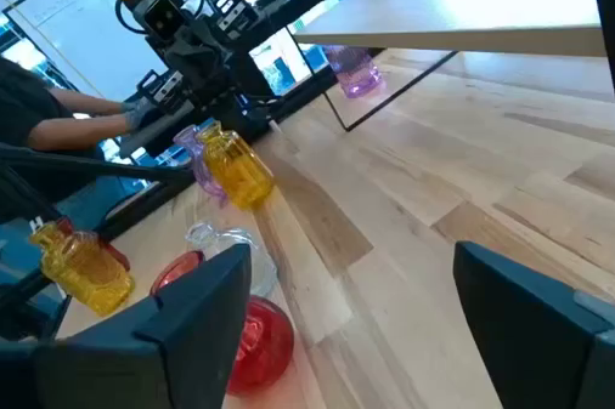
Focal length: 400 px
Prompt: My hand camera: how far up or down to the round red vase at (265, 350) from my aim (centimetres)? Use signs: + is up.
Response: -13.8

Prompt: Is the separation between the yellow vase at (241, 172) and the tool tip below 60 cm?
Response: yes

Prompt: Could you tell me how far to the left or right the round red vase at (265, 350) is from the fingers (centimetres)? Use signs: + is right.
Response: -4.6

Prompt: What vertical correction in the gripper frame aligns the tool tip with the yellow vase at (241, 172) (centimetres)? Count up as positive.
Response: -10.0

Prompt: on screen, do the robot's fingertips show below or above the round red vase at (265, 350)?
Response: above

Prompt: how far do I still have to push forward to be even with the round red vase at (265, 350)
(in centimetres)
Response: 11.5

